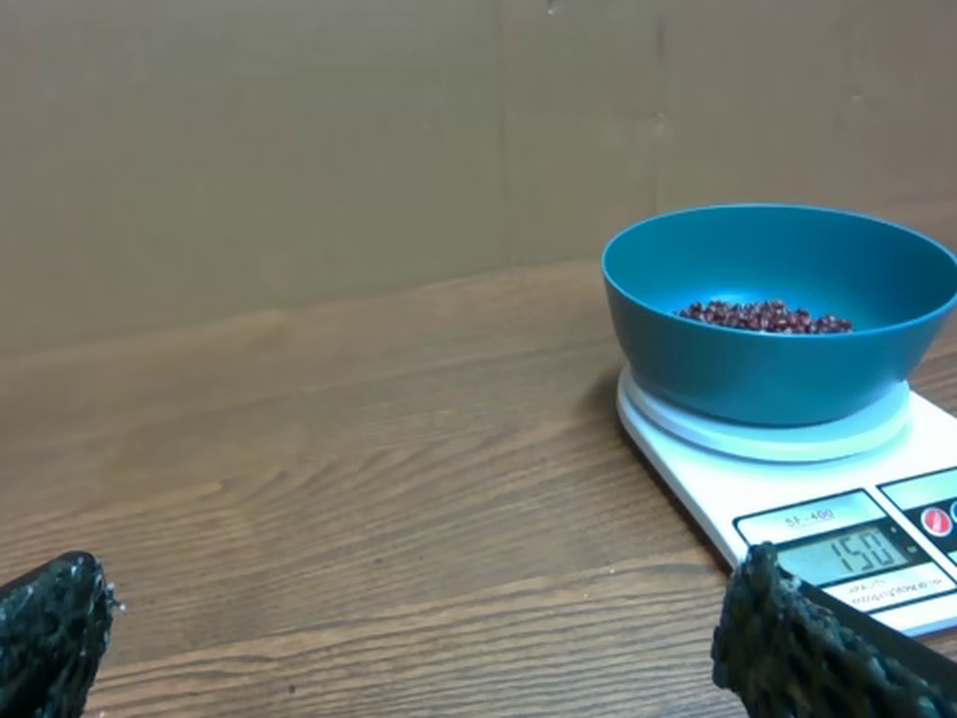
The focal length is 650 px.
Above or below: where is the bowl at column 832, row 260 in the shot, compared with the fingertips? above
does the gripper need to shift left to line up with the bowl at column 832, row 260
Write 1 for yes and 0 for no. 0
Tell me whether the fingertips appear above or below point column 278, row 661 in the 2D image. above
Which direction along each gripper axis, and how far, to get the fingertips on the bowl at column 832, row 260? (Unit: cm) right 23.9 cm, down 4.1 cm and forward 29.7 cm
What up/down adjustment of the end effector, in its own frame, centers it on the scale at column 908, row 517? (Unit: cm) down 11.4 cm
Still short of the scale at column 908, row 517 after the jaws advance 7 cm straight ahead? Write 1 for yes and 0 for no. 1
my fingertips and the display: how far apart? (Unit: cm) around 25.8 cm
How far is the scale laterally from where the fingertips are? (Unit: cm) right 21.4 cm
